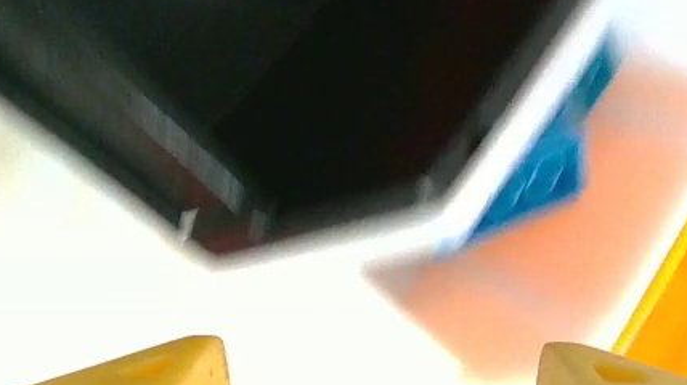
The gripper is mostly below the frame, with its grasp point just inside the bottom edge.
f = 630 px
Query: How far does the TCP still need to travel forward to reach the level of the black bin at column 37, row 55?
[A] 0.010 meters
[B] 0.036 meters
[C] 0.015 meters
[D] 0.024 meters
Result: [B] 0.036 meters
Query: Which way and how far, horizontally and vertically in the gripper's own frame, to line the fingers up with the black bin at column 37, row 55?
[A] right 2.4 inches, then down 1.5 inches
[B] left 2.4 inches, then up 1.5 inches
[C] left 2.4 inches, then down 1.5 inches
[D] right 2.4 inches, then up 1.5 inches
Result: [B] left 2.4 inches, then up 1.5 inches
